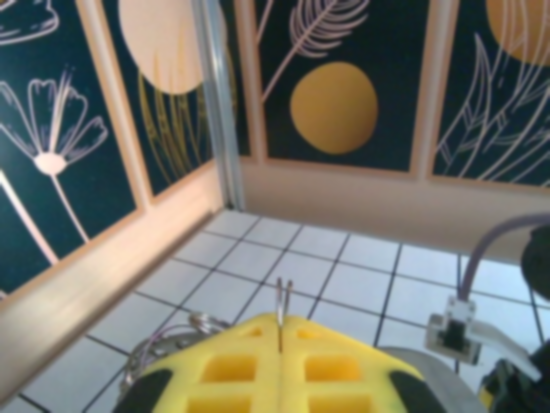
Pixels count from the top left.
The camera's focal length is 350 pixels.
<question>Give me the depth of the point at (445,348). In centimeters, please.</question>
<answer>27.8 cm</answer>
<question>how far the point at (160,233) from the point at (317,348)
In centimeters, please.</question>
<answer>65.7 cm</answer>
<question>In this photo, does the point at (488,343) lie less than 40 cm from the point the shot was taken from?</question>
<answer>yes</answer>
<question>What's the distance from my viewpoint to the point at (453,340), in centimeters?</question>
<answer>27.6 cm</answer>
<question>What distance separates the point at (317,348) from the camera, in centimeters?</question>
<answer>7.2 cm</answer>
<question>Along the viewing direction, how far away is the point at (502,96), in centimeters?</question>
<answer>55.9 cm</answer>
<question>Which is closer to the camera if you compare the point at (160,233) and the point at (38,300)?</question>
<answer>the point at (38,300)</answer>
